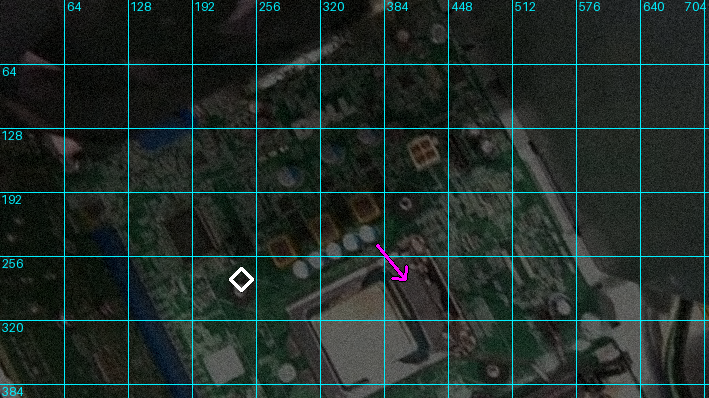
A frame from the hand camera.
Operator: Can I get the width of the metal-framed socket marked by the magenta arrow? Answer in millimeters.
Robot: 54
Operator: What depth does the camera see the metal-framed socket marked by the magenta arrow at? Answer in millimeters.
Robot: 213
